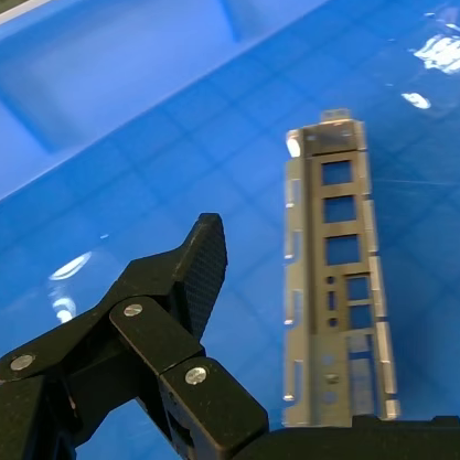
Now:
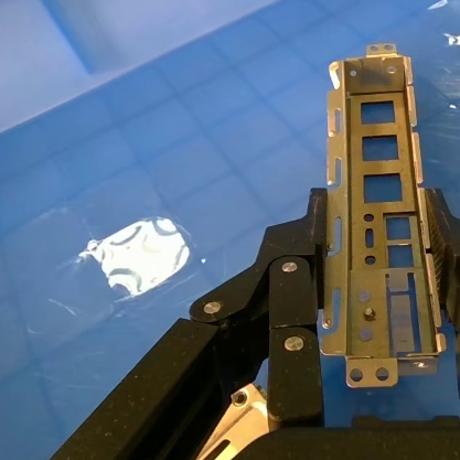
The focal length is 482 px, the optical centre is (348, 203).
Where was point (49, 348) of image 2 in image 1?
hidden
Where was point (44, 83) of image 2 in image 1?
[7, 167]
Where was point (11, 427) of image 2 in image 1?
out of view
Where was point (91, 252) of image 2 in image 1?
hidden
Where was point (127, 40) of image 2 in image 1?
[84, 117]
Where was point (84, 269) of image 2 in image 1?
hidden
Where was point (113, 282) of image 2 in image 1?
hidden
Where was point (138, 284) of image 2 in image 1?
hidden
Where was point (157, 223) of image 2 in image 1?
hidden
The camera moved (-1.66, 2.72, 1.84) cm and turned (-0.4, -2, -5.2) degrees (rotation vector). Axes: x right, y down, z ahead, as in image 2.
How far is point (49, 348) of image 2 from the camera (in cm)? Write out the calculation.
Same point in image 1: hidden, so can't triangulate
Depth by eye ≈ 19.5 cm
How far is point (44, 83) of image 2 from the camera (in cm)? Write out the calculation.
Same point in image 1: (7, 167)
Lens distortion: small
Corrected for the turn = (7, 167) rotated by (0.4, 2, 5.2) degrees = (36, 135)
Parallax in y = 135 - 83 = 52 px
Pixels from centre = 135 - 203 = -68 px
Depth = (focal length × move down - pixels from centre × move ahead) / parallax = (482 × 2.72 - (-68) × 1.84) / 52 = (1311.04 - (-125.12)) / 52 = 1436.16 / 52 = 27.6 cm
